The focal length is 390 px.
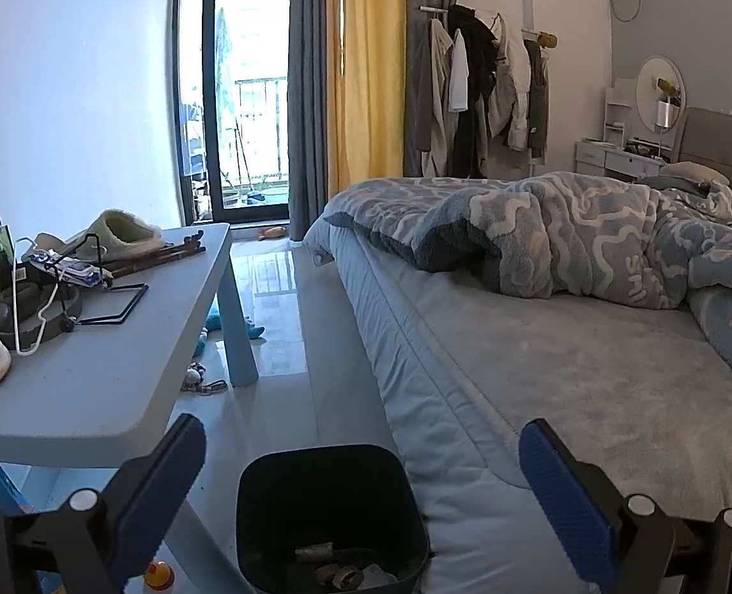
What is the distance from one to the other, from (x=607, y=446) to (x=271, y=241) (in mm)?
2139

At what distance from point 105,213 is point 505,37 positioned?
2.17 metres

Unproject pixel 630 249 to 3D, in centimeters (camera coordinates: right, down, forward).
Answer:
(46.5, -8.8, 57.5)

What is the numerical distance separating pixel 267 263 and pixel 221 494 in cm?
135.6

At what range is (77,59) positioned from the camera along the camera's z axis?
0.85m

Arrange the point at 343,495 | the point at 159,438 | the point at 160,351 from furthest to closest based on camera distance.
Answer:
the point at 343,495
the point at 160,351
the point at 159,438

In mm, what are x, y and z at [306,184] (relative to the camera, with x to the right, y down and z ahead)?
(-323, -617, 2062)

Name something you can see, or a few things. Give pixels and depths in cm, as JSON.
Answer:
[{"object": "trash bin", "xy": [331, 538], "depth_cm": 60.8}, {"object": "table", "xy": [108, 372], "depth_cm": 37.8}]

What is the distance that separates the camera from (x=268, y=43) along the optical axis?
6.579 ft

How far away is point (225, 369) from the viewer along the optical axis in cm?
113.4

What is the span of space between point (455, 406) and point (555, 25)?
2.79 meters

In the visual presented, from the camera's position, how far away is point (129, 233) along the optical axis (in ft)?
2.23

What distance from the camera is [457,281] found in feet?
2.05

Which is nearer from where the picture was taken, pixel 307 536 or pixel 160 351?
pixel 160 351

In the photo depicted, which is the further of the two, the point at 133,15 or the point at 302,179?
the point at 302,179

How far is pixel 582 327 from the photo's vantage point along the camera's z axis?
1.655 feet

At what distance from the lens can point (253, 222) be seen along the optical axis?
94.84 inches

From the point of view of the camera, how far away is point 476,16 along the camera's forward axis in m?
1.70
